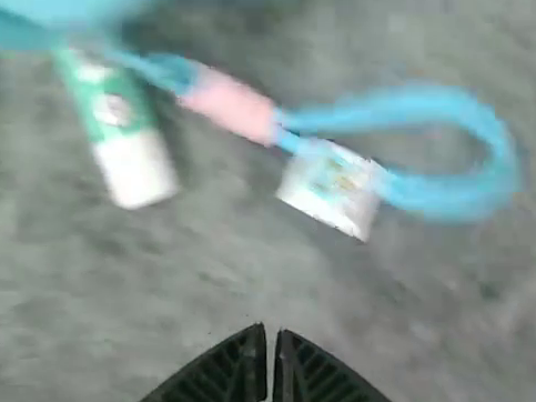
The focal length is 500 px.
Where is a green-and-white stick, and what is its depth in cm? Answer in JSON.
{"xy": [123, 142], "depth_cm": 15.6}
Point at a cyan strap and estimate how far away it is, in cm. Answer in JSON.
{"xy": [444, 163], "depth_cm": 18.9}
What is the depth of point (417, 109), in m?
0.183
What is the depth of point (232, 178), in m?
0.178
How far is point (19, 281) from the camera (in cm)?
17.5
